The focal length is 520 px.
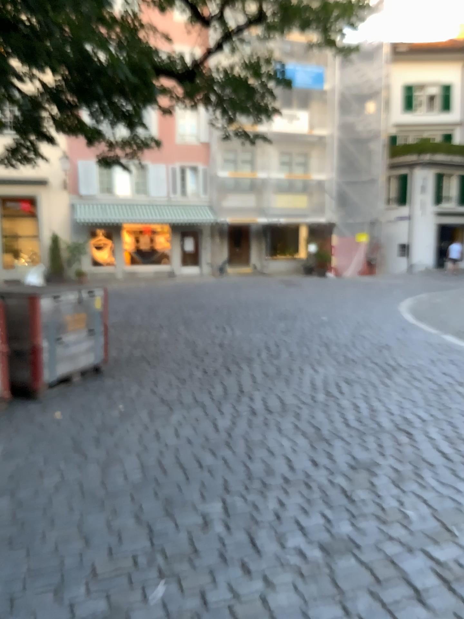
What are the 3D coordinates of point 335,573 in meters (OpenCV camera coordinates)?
(0.45, 1.16, 2.22)

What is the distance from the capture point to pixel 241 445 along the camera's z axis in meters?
3.75

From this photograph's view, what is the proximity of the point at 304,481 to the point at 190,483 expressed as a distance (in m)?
0.69

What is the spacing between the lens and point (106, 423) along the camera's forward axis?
13.8ft

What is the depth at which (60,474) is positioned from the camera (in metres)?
3.26

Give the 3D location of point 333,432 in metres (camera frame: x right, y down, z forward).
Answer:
(0.78, 0.99, 3.96)

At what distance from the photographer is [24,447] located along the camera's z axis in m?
3.68

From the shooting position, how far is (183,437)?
12.8 feet

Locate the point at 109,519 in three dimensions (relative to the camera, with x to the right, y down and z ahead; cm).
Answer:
(-64, 113, 270)

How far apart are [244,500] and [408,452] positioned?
1.32 m

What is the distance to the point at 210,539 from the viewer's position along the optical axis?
2502 mm

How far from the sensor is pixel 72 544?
8.11ft

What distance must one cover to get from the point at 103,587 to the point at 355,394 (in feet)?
10.9

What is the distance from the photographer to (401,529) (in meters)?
2.57

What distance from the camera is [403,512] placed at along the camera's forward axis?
273 cm
